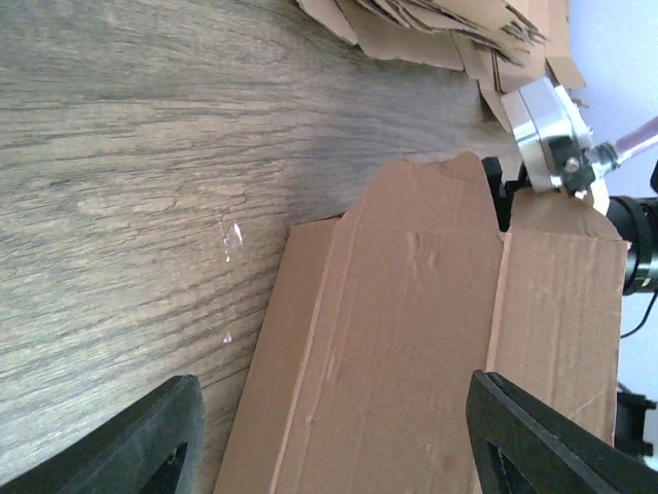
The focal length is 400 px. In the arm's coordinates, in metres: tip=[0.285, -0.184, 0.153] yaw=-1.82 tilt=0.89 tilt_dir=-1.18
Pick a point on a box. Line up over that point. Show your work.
Box: at (405, 293)
Spot straight below the gripper: (127, 332)
Offset right in the picture ≈ 0.100 m
Offset up in the picture ≈ 0.017 m
Picture right, in the arm's axes = (cos(yaw), sin(yaw)) = (cos(-1.82), sin(-1.82)) = (-0.247, -0.969)
Picture up, in the arm's axes = (-sin(yaw), cos(yaw)) = (0.969, -0.247)
Move = offset right × picture right + offset up × picture up = 0.100 × (-0.247, -0.969) + 0.017 × (0.969, -0.247) = (-0.008, -0.101) m
Target = tip + move = (0.285, -0.184) + (-0.008, -0.101) = (0.277, -0.285) m
Length of the move = √((-0.008)² + (-0.101)²) = 0.101 m
Lined up already (within 0.02 m)? 0.101 ≥ 0.02, so no
